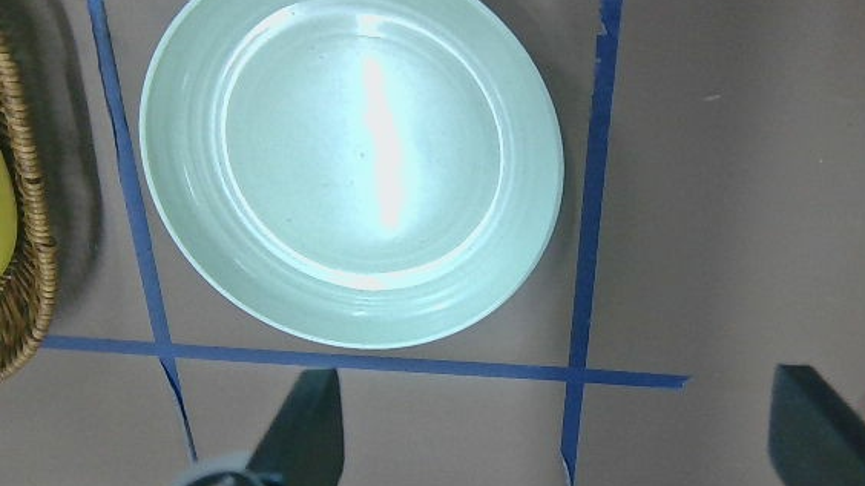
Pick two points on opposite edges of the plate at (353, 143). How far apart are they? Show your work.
Physical size: about 19.4 cm
Edge pixels: (141, 147), (560, 147)
Size in the image = 560 - 141 = 419 px
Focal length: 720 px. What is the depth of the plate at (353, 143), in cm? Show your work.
Distance from the camera = focal length * physical size / size in the image = 720 * 19.4 / 419 = 33.3 cm
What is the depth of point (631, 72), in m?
0.330
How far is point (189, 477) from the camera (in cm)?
45.6
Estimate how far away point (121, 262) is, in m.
0.392
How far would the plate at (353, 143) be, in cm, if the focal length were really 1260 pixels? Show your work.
Distance from the camera = focal length * physical size / size in the image = 1260 * 19.4 / 419 = 58.3 cm
